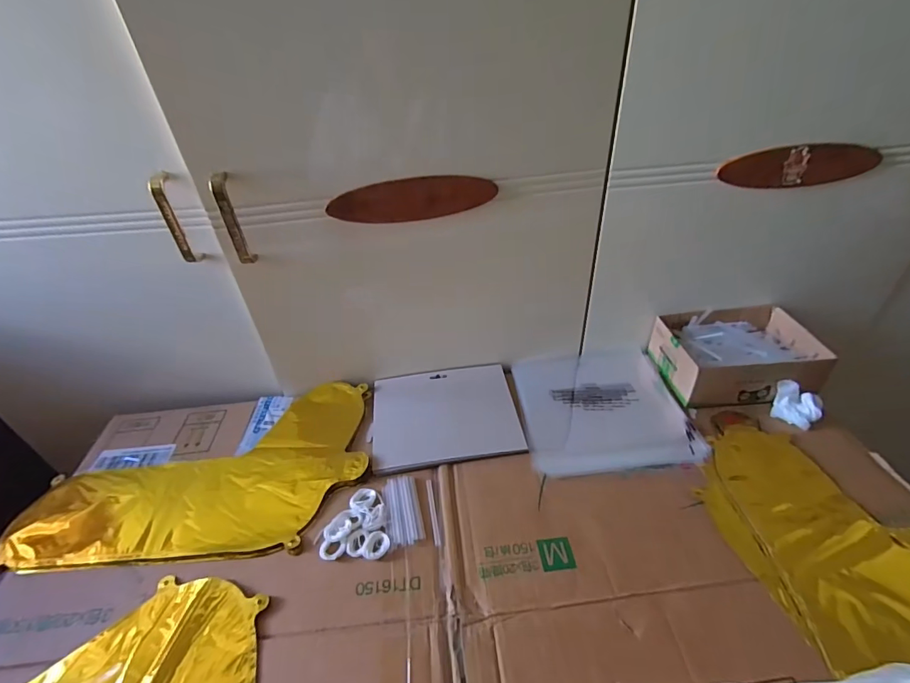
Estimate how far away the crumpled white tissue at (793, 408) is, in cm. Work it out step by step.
Endpoints: (774, 395), (823, 416)
Physical span ≈ 6.7 cm
Span in pixels = √((823 − 774)² + (416 − 395)²) = 53 px
Focal length ≈ 450 px
Distance = focal length × physical span / span in pixels = 450 × 6.7 / 53 = 56.9 cm
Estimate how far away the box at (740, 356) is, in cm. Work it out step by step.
Endpoints: (656, 367), (833, 352)
Physical span ≈ 25.0 cm
Span in pixels = √((833 − 656)² + (367 − 352)²) = 178 px
Distance = focal length × physical span / span in pixels = 450 × 25.0 / 178 = 63.2 cm
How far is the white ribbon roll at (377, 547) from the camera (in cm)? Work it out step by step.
Endpoints: (376, 531), (376, 560)
Physical span ≈ 3.0 cm
Span in pixels = 560 − 531 = 29 px
Distance = focal length × physical span / span in pixels = 450 × 3.0 / 29 = 46.6 cm
